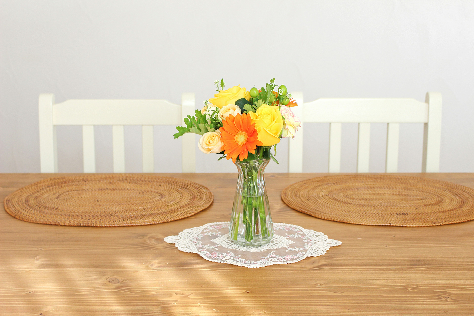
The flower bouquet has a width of 0.20 m.
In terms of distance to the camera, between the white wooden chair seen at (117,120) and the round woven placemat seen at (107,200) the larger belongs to the white wooden chair.
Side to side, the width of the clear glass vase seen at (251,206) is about 0.06 m.
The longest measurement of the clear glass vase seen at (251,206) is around 0.15 m.
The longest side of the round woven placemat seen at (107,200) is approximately 0.45 m.
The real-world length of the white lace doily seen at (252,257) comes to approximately 0.31 m.
